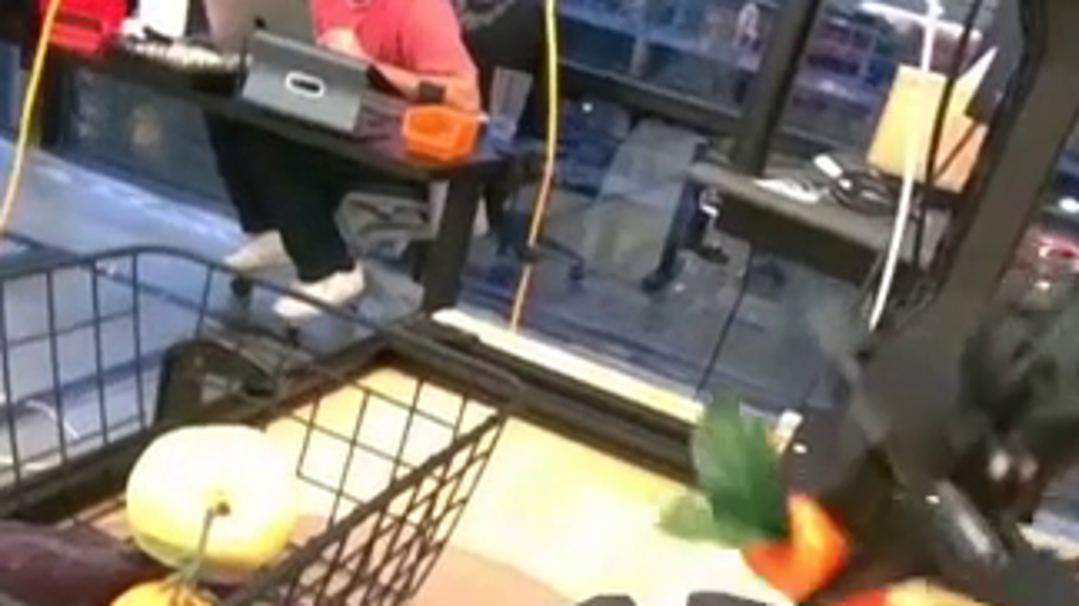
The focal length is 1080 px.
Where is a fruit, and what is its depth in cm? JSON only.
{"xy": [208, 491], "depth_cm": 52.1}
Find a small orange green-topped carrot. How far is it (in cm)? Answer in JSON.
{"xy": [787, 517], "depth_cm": 49.4}
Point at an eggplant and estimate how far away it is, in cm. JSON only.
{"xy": [61, 567], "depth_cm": 47.1}
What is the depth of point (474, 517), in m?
0.70
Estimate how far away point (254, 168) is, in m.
2.79
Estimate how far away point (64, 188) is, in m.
3.78
